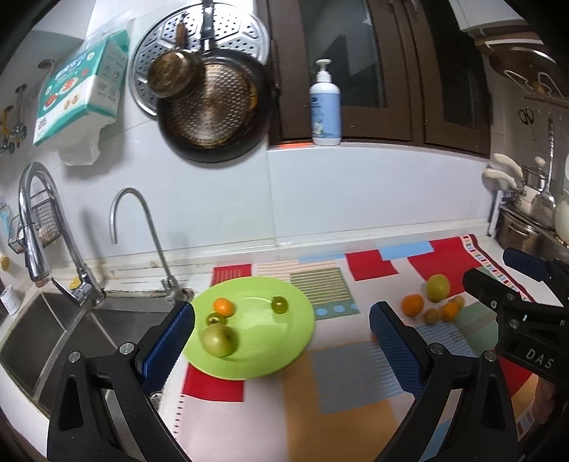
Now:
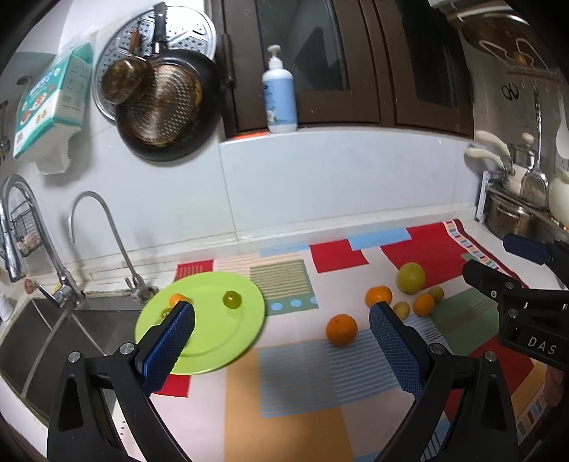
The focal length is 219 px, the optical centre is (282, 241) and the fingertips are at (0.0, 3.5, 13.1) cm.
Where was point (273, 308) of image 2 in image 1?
[318, 313]
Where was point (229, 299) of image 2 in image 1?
[277, 304]
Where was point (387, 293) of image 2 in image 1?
[420, 301]
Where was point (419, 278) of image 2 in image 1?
[446, 287]
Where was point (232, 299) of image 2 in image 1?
[280, 305]
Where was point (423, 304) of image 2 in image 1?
[449, 310]
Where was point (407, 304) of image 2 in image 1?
[435, 310]
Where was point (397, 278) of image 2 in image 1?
[423, 287]
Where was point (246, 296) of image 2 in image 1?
[292, 302]
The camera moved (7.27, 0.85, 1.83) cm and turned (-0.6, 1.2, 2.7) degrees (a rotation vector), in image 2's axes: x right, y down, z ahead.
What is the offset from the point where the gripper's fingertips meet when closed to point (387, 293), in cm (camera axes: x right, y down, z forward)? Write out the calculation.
Same point in image 1: (420, 301)
Lens distortion: too large to triangulate
Depth ≈ 28.0 cm
Right of the camera ≈ 15.1 cm
Down from the camera ≈ 7.4 cm
Offset = (right, down, depth) - fingertips = (15.1, 7.4, 28.0) - (0.0, 3.5, 13.1) = (15.1, 3.9, 14.9) cm
Would the fingertips close on that exact spot? no
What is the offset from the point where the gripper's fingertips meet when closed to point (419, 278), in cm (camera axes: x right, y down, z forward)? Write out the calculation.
Same point in image 1: (446, 287)
Lens distortion: too large to triangulate
Depth ≈ 28.9 cm
Right of the camera ≈ 21.4 cm
Down from the camera ≈ 5.7 cm
Offset = (right, down, depth) - fingertips = (21.4, 5.7, 28.9) - (0.0, 3.5, 13.1) = (21.4, 2.2, 15.8) cm
Would the fingertips close on that exact spot? no
